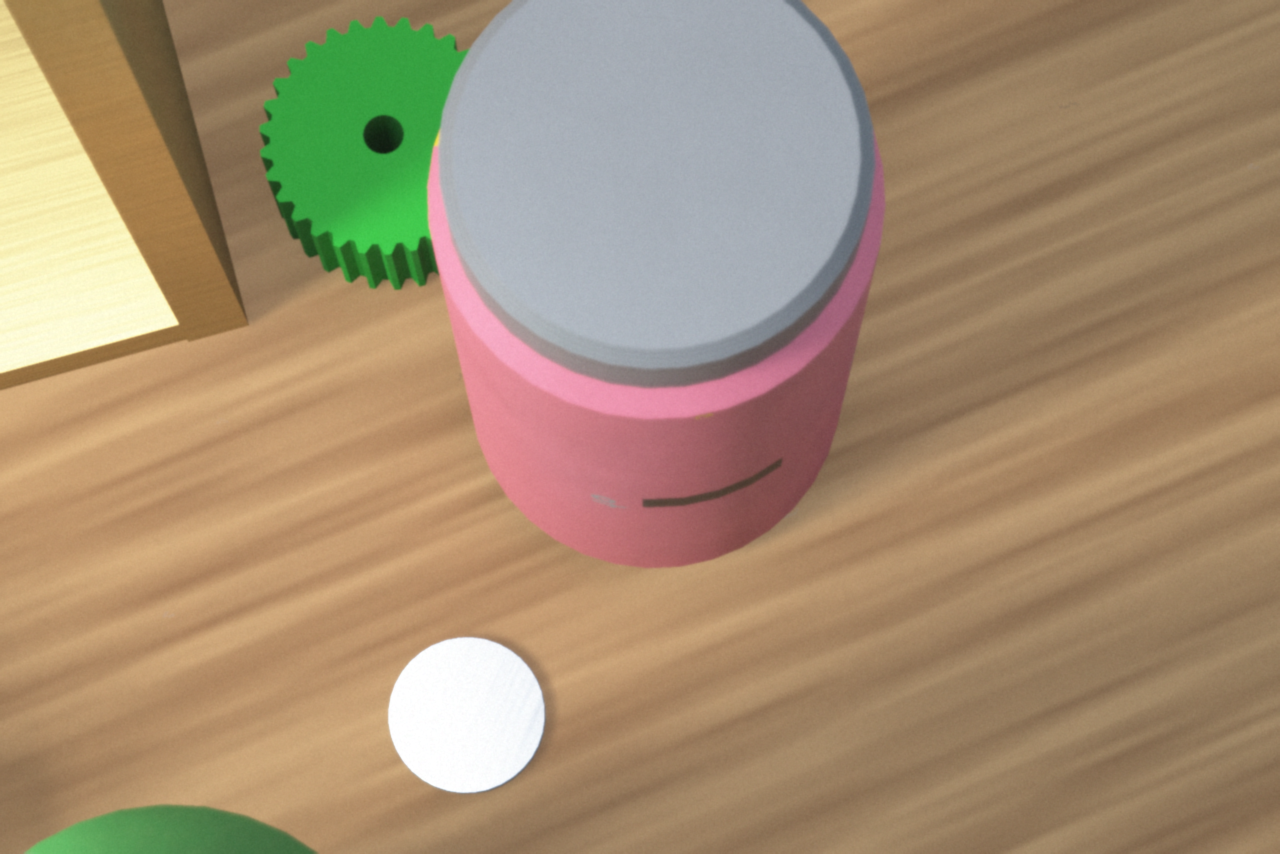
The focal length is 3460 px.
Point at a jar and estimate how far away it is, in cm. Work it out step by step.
Location: (656, 263)
Opposite edges: (442, 284), (870, 284)
Size in the image = 870 − 442 = 428 px
Actual size ≈ 5.6 cm
Depth = focal length × actual size / size in the image = 3460 × 5.6 / 428 = 45.3 cm
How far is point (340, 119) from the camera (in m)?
0.559
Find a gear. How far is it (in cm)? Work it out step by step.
Location: (361, 148)
Opposite edges: (340, 267), (373, 22)
Size in the image = √((373 − 340)² + (267 − 22)²) = 247 px
Actual size ≈ 4.0 cm
Depth = focal length × actual size / size in the image = 3460 × 4.0 / 247 = 56.0 cm
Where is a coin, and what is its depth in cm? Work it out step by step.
Location: (467, 715)
Opposite edges: (388, 715), (545, 715)
Size in the image = 545 − 388 = 157 px
Actual size ≈ 2.5 cm
Depth = focal length × actual size / size in the image = 3460 × 2.5 / 157 = 55.1 cm
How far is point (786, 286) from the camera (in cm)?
43.5
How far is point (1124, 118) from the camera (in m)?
0.582
